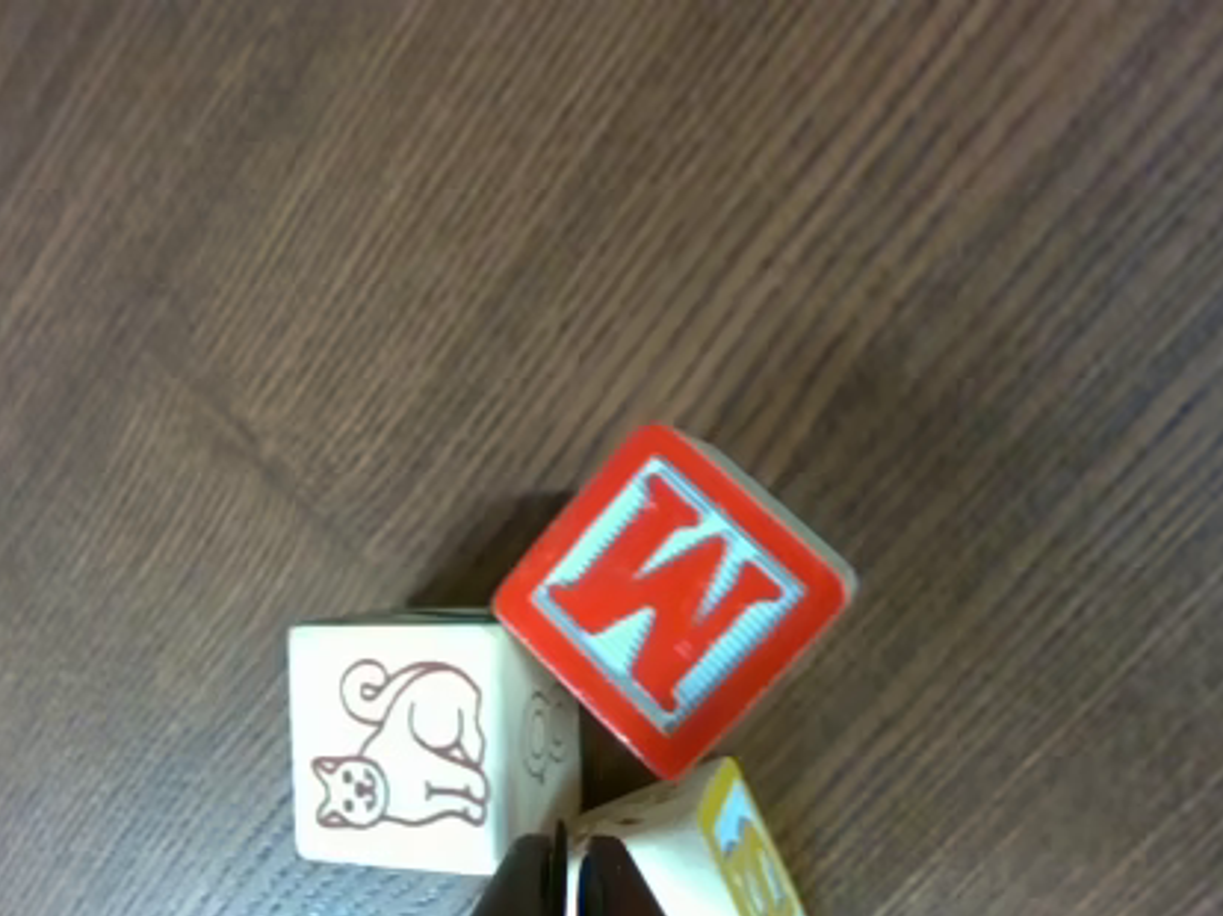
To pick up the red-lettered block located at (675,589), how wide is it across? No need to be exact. 0.03 m.
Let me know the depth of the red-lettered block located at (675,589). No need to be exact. 0.11 m.
